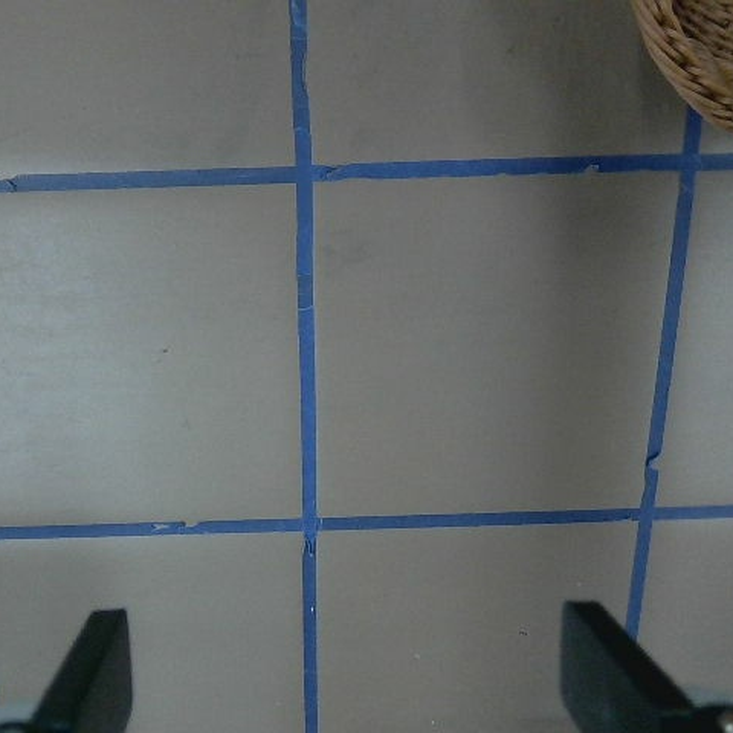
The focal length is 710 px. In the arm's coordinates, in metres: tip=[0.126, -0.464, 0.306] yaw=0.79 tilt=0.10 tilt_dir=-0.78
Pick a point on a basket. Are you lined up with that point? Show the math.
Basket: at (710, 46)
Where the gripper would land: (307, 355)
Error right in the image ≈ 0.231 m
Error up in the image ≈ 0.179 m
Image right, in the arm's axes = (cos(yaw), sin(yaw)) = (cos(0.79), sin(0.79)) = (0.704, 0.710)
Image up, in the arm's axes = (-sin(yaw), cos(yaw)) = (-0.710, 0.704)
Move = error right × image right + error up × image up = 0.231 × (0.704, 0.710) + 0.179 × (-0.710, 0.704) = (0.036, 0.290) m
Goal = tip + move = (0.126, -0.464) + (0.036, 0.290) = (0.162, -0.174) m
Distance to move = √(0.036² + 0.290²) = 0.292 m
Lined up (within 0.02 m)? 0.292 ≥ 0.02, so no
